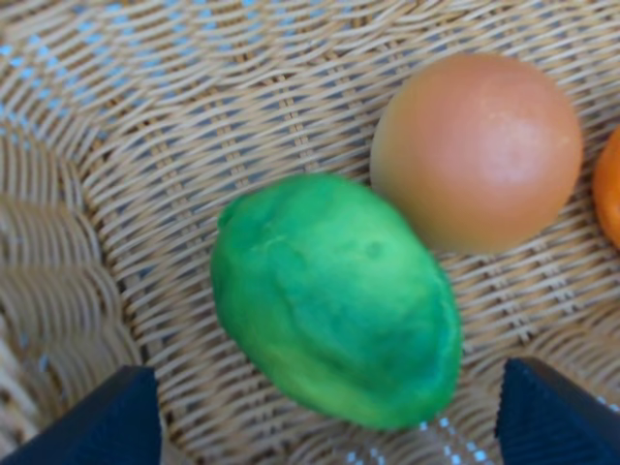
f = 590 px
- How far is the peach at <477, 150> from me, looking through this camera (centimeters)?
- Approx. 17.2 centimeters.
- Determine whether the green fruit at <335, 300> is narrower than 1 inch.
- No.
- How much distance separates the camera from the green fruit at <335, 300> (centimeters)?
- Approx. 14.3 centimeters.
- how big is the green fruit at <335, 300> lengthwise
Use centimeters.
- Approx. 7.8 centimeters.
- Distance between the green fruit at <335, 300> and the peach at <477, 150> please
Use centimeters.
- Approx. 6.5 centimeters.
